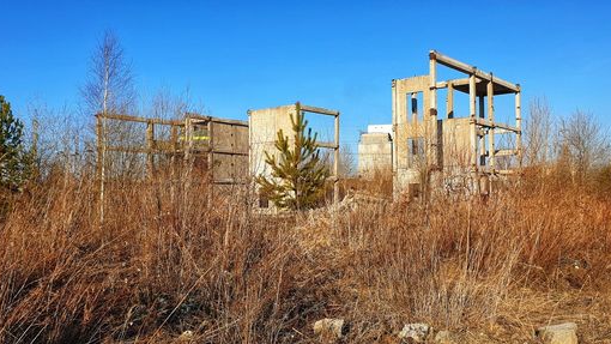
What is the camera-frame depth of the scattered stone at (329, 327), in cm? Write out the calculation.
Opposite edges: (313, 324), (343, 329)
Real size parallel to the image plane: about 22.2 cm
Size in pixels = sqrt((343 - 313)^2 + (329 - 324)^2) = 30 px
Focal length: about 530 px
Distance from the camera = focal length * real size / size in pixels = 530 * 22.2 / 30 = 392.2 cm
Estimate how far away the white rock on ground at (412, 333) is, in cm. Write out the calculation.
Opposite edges: (401, 328), (428, 333)
Real size parallel to the image plane: about 19.9 cm
Size in pixels = sqrt((428 - 401)^2 + (333 - 328)^2) = 27 px
Distance from the camera = focal length * real size / size in pixels = 530 * 19.9 / 27 = 390.6 cm
